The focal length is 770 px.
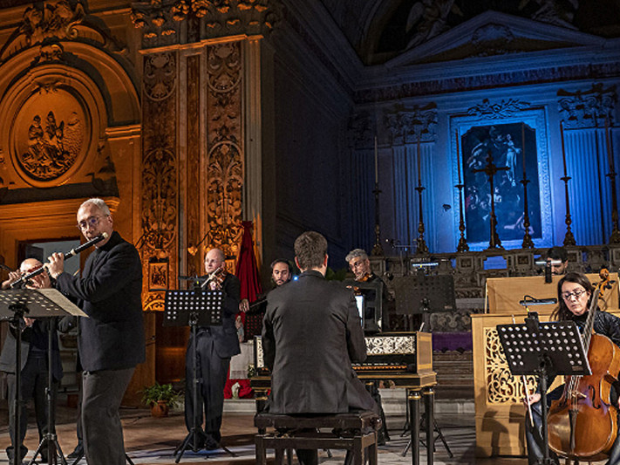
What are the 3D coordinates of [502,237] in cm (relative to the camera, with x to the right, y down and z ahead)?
(398, 11, 1617)

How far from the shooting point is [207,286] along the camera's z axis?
688 cm

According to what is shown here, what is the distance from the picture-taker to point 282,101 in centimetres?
1301

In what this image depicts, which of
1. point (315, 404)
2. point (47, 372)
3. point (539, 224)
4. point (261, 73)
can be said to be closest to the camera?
point (315, 404)

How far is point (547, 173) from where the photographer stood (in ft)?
53.0

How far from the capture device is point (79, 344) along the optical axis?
14.3 feet

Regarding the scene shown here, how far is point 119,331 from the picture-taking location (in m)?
4.30

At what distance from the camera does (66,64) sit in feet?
43.4

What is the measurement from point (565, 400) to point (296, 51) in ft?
33.2

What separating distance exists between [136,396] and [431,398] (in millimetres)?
7124

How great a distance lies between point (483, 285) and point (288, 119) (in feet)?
14.5

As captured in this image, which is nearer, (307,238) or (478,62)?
(307,238)

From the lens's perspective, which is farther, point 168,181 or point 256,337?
point 168,181

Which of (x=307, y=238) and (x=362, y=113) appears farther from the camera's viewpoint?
(x=362, y=113)

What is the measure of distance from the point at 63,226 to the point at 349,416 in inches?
398

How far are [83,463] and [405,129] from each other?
1229 centimetres

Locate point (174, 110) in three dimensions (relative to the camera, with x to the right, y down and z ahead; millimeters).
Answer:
(-2134, -1928, 12156)

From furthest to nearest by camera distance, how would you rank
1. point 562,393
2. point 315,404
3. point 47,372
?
1. point 47,372
2. point 562,393
3. point 315,404

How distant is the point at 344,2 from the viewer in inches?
641

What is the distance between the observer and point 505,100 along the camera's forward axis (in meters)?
16.6

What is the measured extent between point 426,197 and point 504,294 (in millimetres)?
10249

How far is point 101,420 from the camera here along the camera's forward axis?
4.20 meters

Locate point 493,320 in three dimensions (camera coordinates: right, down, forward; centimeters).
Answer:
(150, 72, 637)
